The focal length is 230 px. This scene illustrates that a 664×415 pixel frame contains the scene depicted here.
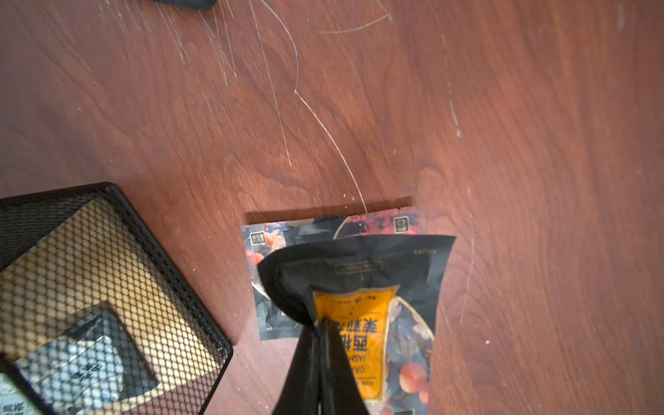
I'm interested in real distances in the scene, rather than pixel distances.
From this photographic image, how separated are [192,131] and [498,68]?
187mm

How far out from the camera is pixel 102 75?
0.497 ft

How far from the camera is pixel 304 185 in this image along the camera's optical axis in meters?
0.157

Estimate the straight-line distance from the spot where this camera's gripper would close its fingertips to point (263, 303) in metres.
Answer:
0.093

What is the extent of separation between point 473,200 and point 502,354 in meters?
0.118

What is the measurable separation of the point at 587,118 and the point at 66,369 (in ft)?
1.288

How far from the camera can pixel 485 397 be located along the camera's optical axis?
0.187 metres

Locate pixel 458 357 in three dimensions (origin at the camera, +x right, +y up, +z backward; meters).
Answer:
(0.104, -0.110, -0.180)

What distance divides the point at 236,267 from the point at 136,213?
0.083m

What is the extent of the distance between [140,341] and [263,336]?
0.330ft

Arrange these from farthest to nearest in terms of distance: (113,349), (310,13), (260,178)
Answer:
(113,349) > (260,178) > (310,13)

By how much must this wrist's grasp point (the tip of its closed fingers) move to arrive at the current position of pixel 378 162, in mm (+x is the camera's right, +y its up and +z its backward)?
(34, 76, -52)

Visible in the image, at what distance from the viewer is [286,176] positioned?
0.156 m

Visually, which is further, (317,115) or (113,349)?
(113,349)

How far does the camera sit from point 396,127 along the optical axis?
0.140 metres

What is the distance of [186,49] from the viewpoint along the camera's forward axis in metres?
0.141

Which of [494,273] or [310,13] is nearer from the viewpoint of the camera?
[310,13]

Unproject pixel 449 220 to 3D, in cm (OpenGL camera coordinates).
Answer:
(8.3, -0.9, -15.3)

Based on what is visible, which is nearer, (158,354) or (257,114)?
(257,114)

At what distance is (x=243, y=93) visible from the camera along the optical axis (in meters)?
0.143

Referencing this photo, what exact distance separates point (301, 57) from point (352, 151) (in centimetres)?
5.8

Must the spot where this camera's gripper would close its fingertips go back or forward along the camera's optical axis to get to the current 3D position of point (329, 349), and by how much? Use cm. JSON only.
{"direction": "back", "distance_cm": 2.5}

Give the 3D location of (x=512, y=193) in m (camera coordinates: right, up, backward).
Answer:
(0.117, 0.007, -0.145)

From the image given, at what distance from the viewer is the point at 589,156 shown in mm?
136

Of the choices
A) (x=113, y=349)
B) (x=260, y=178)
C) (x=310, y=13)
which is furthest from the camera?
(x=113, y=349)

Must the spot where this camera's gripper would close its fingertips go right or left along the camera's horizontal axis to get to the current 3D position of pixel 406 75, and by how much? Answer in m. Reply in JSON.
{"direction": "right", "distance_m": 0.047}

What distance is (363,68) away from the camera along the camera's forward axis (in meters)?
0.133
